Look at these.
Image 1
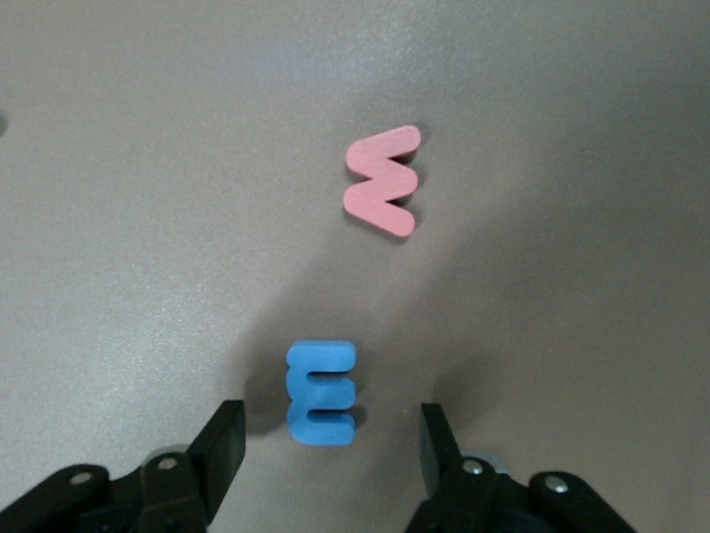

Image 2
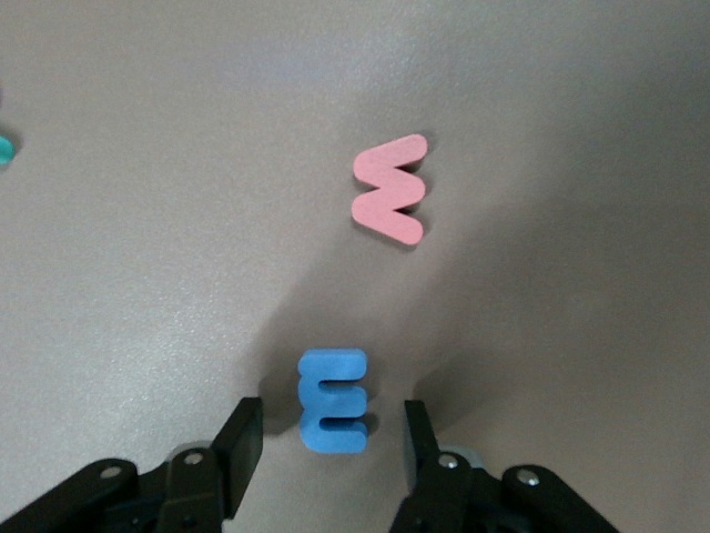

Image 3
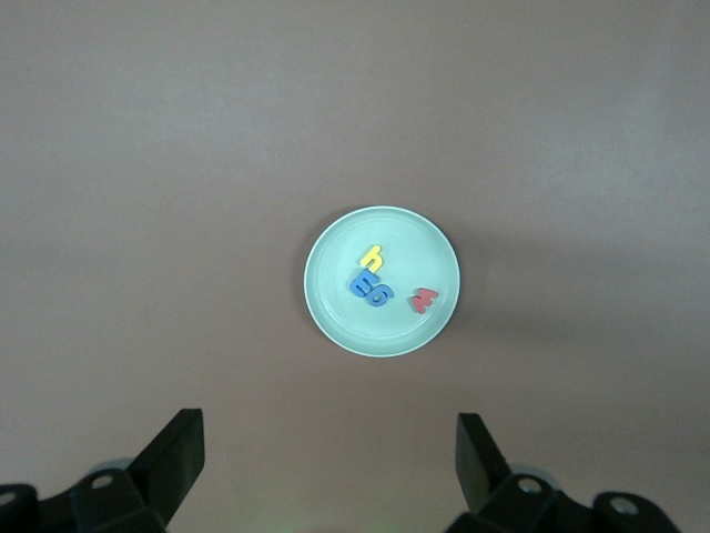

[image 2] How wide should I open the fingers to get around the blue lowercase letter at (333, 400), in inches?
1.0in
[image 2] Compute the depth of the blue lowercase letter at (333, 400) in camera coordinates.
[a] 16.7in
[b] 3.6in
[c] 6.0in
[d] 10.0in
[c]
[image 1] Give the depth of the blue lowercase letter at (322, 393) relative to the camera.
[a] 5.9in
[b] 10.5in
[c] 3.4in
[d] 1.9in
[a]
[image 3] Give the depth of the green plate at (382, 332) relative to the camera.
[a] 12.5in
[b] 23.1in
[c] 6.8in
[b]
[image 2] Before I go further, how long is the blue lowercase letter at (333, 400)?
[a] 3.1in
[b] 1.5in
[b]
